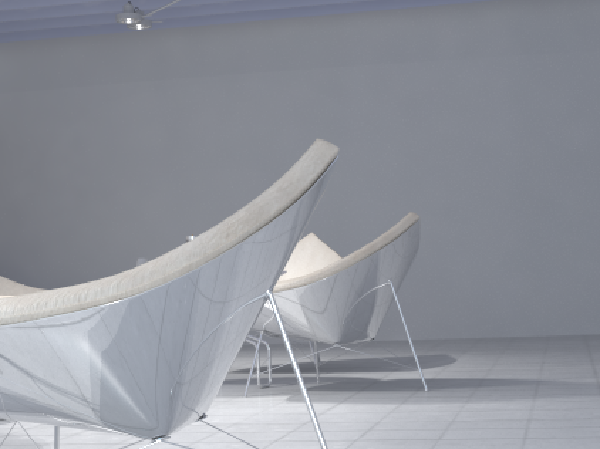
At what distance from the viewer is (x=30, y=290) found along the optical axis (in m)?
6.37

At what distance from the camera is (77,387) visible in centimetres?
216

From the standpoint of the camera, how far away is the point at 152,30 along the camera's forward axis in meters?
10.1

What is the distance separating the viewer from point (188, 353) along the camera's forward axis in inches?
87.2

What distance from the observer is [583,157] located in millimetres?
9401

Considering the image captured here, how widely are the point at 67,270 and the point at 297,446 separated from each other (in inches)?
268

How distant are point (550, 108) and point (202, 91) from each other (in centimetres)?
272

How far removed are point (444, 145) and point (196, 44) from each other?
2136mm

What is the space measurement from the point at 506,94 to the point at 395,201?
3.80 ft

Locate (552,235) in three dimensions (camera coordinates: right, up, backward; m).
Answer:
(1.88, -0.08, -9.43)

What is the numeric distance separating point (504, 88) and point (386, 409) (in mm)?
5358

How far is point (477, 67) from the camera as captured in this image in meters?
9.59

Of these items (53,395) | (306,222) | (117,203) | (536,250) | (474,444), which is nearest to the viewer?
(53,395)

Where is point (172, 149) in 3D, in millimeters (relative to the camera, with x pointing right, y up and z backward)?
(-1016, 595, -10064)

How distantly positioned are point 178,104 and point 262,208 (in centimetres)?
794

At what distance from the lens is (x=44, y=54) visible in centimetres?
1032

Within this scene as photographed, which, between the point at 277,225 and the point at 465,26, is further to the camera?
the point at 465,26

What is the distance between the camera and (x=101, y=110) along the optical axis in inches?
402

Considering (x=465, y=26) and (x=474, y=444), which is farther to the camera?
(x=465, y=26)

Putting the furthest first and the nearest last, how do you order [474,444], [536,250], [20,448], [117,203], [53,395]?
[117,203] → [536,250] → [20,448] → [474,444] → [53,395]

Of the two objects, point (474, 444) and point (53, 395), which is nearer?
point (53, 395)

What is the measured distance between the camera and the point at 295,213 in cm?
232

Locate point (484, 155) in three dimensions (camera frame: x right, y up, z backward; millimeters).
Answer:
(1393, 521, -9557)
